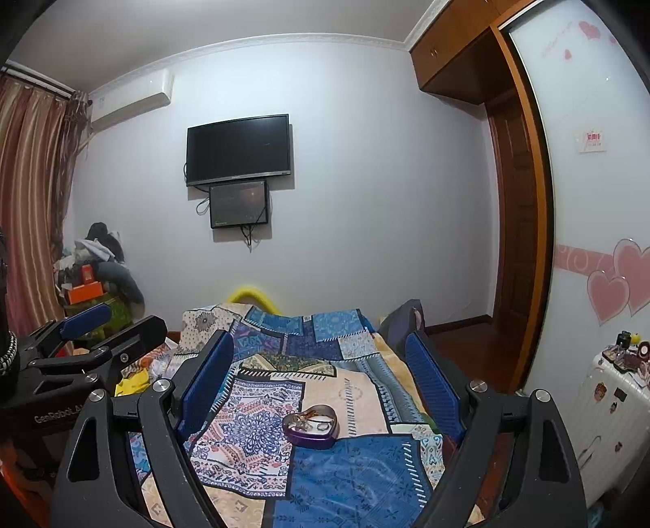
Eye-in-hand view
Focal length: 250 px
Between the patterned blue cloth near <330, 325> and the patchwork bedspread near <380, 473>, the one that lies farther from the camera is the patterned blue cloth.
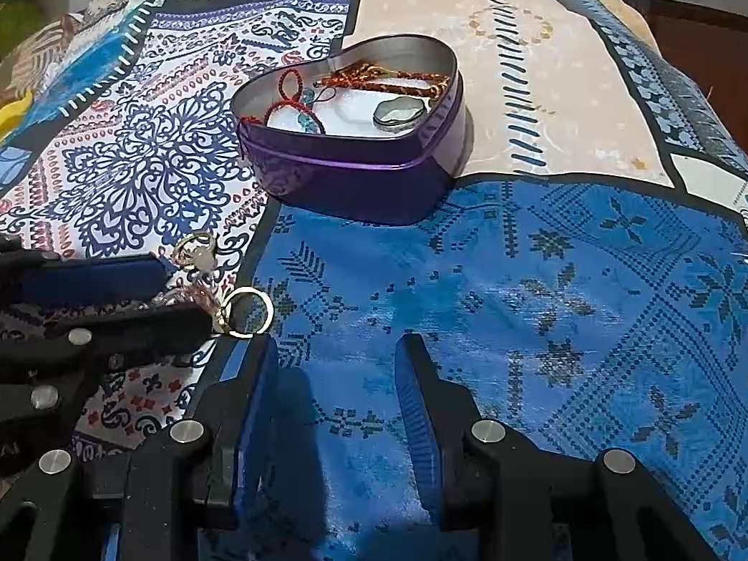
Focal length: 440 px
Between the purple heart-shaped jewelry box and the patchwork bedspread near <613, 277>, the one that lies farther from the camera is the purple heart-shaped jewelry box.
